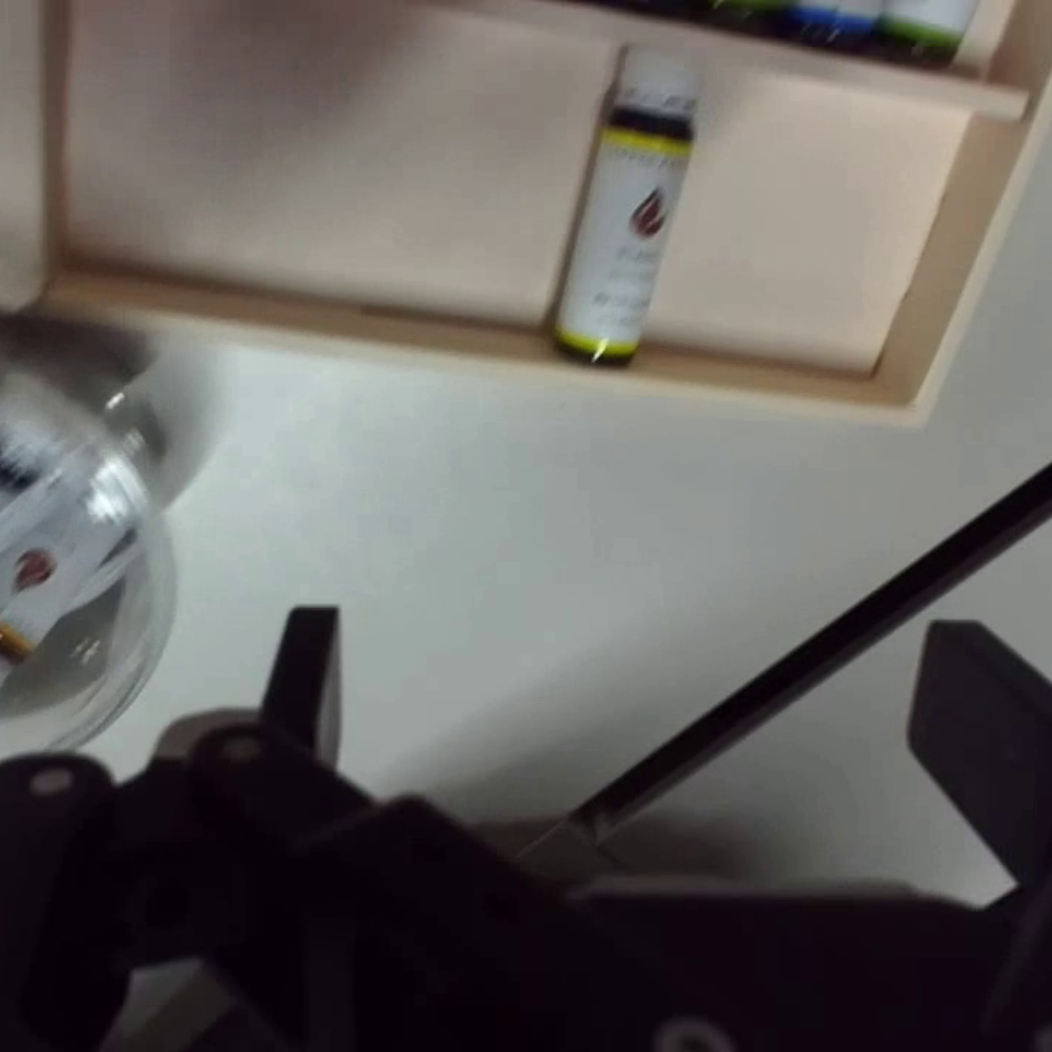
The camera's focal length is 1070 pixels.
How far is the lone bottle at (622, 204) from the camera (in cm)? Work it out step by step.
Actual size ≈ 2.5 cm
Opposite edges: (583, 195), (674, 217)
Size in the image = √((674 − 583)² + (217 − 195)²) = 94 px
Distance = focal length × actual size / size in the image = 1070 × 2.5 / 94 = 28.5 cm
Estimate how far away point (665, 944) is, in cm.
8.6
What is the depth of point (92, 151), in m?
0.28
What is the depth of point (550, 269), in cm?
30.4
